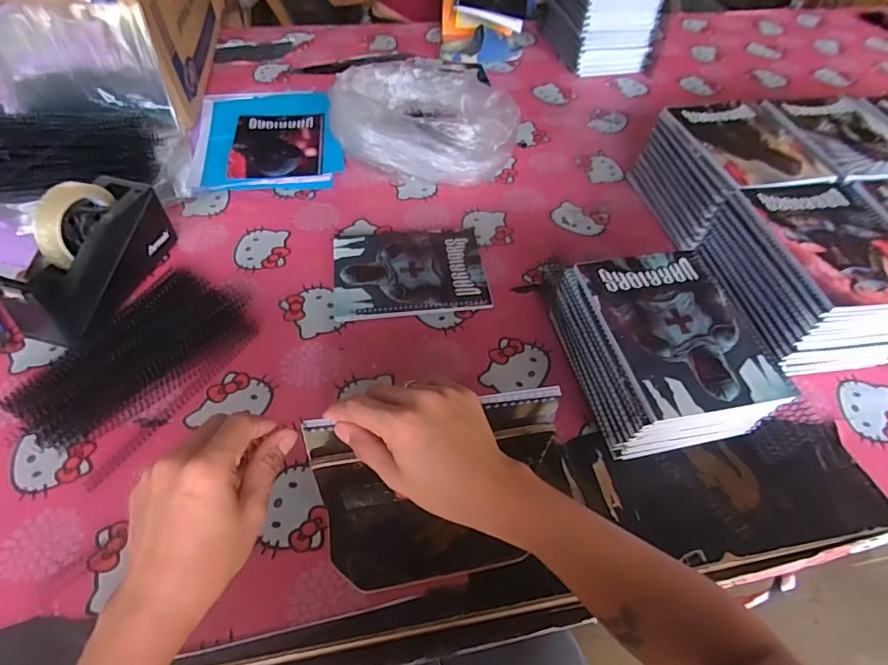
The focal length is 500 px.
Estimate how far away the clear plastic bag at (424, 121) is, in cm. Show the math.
Edges: (327, 98), (516, 135)
True span ≈ 31.1 cm
Span in pixels = √((516 − 327)² + (135 − 98)²) = 193 px
Distance = focal length × true span / span in pixels = 500 × 31.1 / 193 = 80.6 cm
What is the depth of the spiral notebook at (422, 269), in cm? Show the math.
Edges: (333, 280), (483, 267)
True span ≈ 20.0 cm
Span in pixels = √((483 − 333)² + (280 − 267)²) = 151 px
Distance = focal length × true span / span in pixels = 500 × 20.0 / 151 = 66.2 cm
